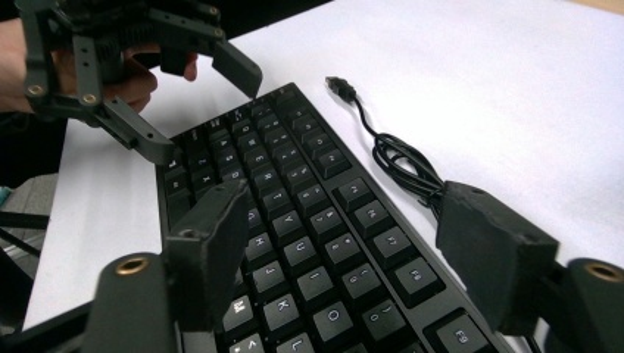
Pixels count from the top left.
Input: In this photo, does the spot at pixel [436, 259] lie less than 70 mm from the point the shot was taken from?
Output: no
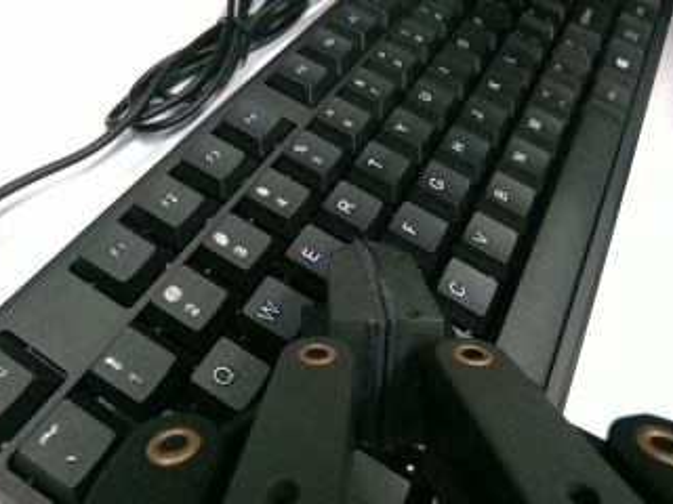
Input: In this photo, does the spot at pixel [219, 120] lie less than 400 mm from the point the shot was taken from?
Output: yes
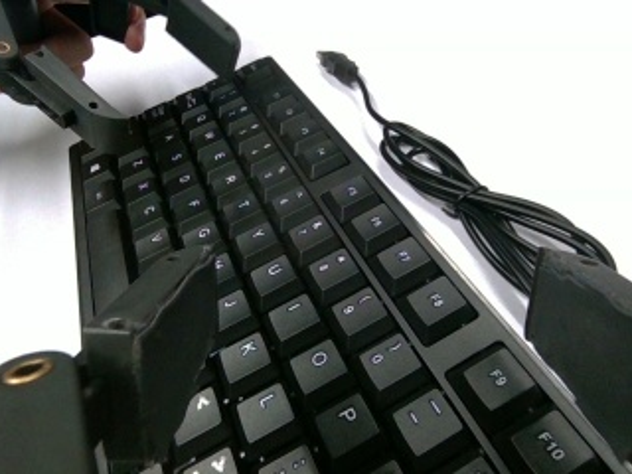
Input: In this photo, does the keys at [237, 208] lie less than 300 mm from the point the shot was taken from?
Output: yes
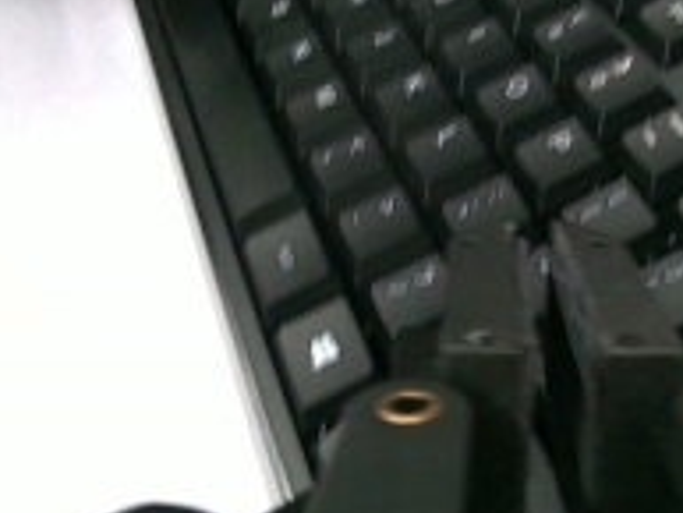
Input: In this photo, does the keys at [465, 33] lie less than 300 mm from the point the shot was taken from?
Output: yes
